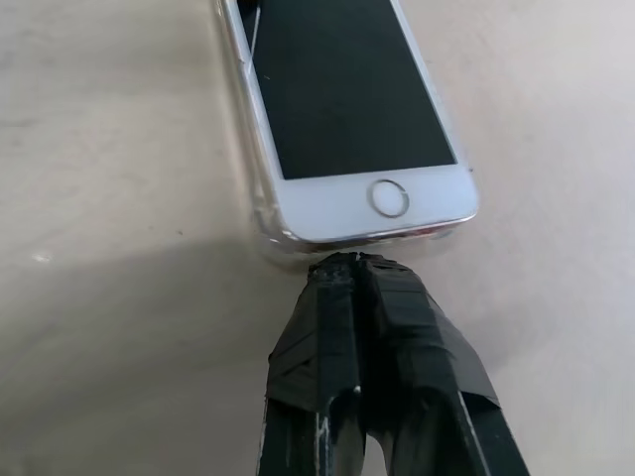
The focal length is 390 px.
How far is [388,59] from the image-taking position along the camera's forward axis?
0.116 meters

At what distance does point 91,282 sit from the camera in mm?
83

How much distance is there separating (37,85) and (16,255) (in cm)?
4.2

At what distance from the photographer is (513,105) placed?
0.474 feet

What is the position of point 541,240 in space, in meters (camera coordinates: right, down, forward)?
(0.076, 0.001, 0.130)

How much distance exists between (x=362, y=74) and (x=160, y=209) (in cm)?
6.6

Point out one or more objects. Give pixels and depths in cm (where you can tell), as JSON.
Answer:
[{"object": "tabletop", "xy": [109, 297], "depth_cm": 8.3}, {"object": "clear plastic phone case", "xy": [260, 213]}, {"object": "white smartphone", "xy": [342, 109], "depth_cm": 10.3}]

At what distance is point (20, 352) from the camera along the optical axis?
2.98 inches

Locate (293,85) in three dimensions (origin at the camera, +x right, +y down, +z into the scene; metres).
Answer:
(-0.005, -0.039, 0.100)

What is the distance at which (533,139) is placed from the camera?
14.3cm

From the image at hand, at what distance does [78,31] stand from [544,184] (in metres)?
0.151

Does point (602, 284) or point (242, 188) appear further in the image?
point (602, 284)

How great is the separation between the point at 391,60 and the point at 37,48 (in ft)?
0.307

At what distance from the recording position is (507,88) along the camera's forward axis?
14.6cm

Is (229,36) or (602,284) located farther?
(602,284)

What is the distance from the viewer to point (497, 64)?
14.7 cm

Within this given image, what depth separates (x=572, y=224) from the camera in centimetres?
13.8
